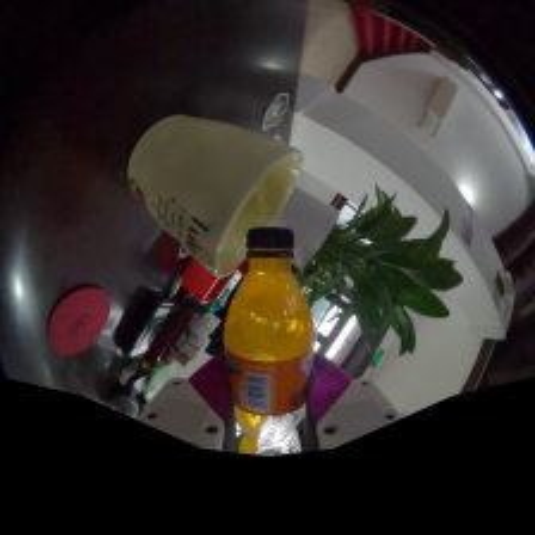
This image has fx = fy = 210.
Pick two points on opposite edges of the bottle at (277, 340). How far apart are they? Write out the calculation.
Physical size ≈ 4.9 cm
Endpoints: (225, 340), (314, 340)
Size in the image = 314 - 225 = 89 px
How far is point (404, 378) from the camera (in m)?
2.310
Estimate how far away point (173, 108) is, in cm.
10.0
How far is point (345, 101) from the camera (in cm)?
90.4
